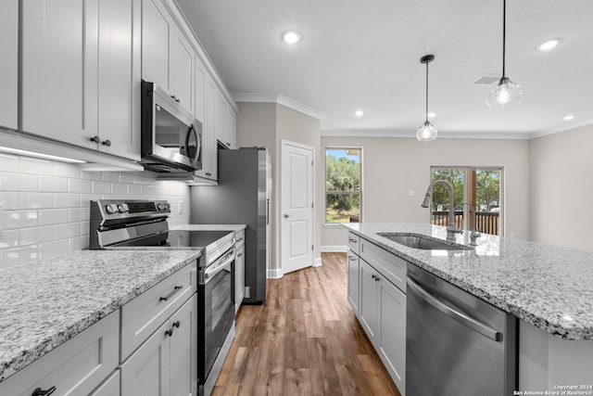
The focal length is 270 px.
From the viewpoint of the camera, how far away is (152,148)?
1.50 metres

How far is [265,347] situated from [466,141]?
6317 mm

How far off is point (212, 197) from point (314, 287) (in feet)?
5.68

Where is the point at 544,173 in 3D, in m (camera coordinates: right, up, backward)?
(5.31, 0.52, -5.88)

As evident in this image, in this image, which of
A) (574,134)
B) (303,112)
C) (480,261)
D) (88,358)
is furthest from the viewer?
(574,134)

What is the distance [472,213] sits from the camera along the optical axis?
598 cm

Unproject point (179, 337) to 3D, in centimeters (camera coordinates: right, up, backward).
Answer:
(-52, -62, -123)

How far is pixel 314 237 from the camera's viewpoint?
460cm

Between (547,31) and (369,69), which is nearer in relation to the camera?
(547,31)

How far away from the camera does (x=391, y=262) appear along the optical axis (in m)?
1.59

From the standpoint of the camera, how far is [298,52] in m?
2.79

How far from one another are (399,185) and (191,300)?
5565 millimetres

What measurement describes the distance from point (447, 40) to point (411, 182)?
3949 mm

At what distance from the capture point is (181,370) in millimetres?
1244

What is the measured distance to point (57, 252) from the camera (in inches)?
51.3

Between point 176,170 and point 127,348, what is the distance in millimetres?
1421

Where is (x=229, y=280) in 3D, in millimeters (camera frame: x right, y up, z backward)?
(-518, -635, -2117)

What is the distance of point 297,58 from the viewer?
293cm

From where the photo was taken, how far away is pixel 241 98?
3.91 m

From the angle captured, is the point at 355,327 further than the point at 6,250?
Yes

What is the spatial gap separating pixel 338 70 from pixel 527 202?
5.93 meters

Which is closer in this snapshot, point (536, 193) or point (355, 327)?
point (355, 327)

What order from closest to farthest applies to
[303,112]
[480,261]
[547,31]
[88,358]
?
[88,358] < [480,261] < [547,31] < [303,112]
